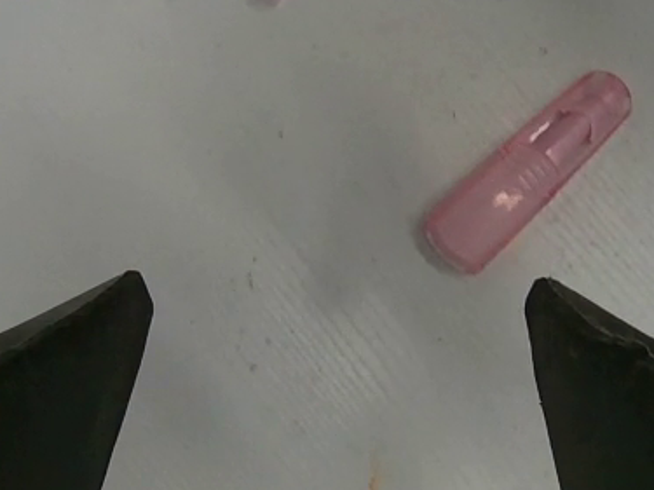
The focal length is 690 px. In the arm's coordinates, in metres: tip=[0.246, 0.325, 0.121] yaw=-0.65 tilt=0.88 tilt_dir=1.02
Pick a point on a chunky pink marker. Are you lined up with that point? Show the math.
Chunky pink marker: at (478, 217)
Where the gripper would land if it went straight down: (384, 259)
Gap right in the picture: about 0.034 m
Gap up in the picture: about 0.016 m
Picture right, in the arm's axes = (cos(yaw), sin(yaw)) = (cos(-0.65), sin(-0.65)) = (0.796, -0.605)
Picture up, in the arm's axes = (-sin(yaw), cos(yaw)) = (0.605, 0.796)
Move = gap right * picture right + gap up * picture up = 0.034 * (0.796, -0.605) + 0.016 * (0.605, 0.796) = (0.037, -0.008) m
Goal = tip + move = (0.246, 0.325) + (0.037, -0.008) = (0.283, 0.317) m
Distance to move = sqrt(0.037^2 + (-0.008)^2) = 0.038 m
Lined up (within 0.02 m)? 0.038 >= 0.02, so no
